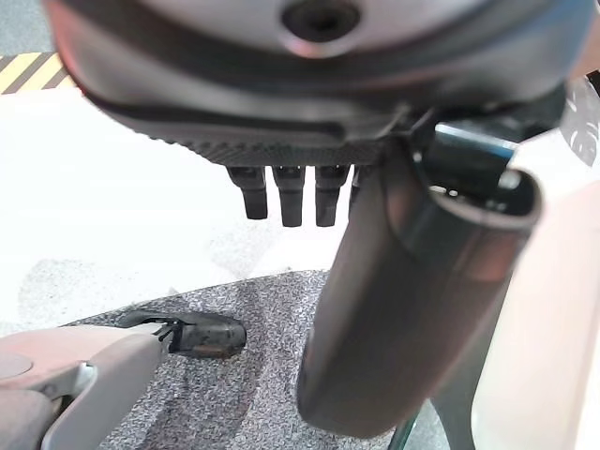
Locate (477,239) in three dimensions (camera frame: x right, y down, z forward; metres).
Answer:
(0.027, 0.000, 0.046)

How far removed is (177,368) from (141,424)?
0.299 ft

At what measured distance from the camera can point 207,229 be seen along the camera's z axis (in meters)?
0.533

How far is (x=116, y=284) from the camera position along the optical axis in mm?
482

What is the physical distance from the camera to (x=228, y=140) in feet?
0.207

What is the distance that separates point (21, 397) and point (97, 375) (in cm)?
4.5

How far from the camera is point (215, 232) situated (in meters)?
0.535

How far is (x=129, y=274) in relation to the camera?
19.27 inches

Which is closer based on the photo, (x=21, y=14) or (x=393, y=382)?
(x=393, y=382)

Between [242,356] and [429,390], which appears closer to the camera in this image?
[429,390]

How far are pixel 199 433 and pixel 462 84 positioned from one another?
22.61 inches

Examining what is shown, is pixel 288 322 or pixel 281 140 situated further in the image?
pixel 288 322

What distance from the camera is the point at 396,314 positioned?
55mm

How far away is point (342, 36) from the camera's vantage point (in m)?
0.044

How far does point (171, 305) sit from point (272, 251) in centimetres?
19.9

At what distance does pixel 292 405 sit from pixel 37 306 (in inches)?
17.89

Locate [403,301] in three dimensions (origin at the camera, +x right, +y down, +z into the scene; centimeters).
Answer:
(1.7, 1.2, 5.3)

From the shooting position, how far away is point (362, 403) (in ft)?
0.241

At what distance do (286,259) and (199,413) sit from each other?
0.295 metres

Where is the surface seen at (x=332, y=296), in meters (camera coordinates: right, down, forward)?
(0.004, 0.014, 0.065)

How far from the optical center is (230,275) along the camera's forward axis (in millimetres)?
527
